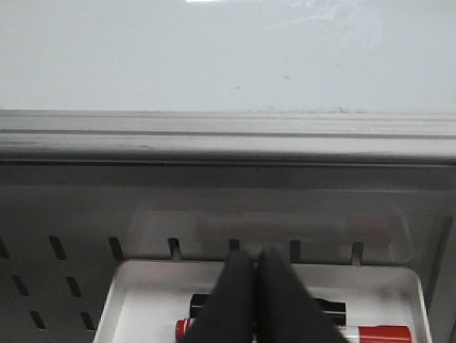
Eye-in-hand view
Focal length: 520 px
How much farther forward along the tool axis is the white tray at pixel (414, 291) than the fingertips? A rough figure will do. Not visible? Then just say "skip".
Answer:
18 cm
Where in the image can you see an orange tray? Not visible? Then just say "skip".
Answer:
skip
